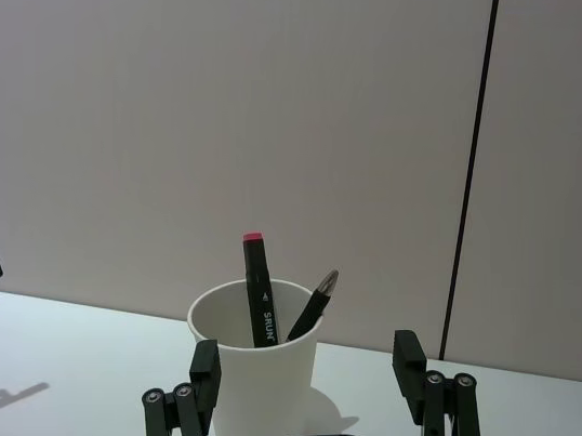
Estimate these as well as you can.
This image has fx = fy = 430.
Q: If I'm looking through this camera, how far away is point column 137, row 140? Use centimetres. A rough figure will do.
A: 42 cm
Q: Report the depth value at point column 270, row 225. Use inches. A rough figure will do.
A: 16 in
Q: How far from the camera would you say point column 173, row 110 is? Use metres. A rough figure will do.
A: 0.40 m
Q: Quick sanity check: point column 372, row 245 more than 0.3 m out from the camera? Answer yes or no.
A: yes
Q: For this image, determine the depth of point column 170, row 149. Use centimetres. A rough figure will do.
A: 41 cm
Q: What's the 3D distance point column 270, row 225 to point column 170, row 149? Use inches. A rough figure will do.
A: 5 in
